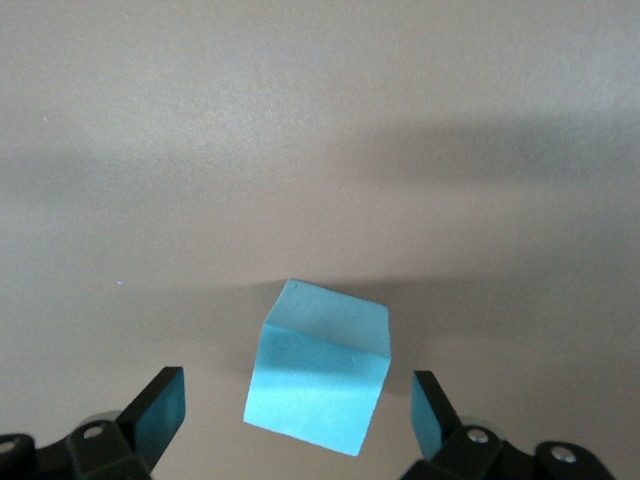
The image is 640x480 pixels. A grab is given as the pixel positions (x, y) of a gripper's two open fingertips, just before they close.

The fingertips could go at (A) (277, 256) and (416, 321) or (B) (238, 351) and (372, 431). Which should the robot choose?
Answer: B

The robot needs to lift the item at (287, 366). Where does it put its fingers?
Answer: [[248, 338], [393, 379]]

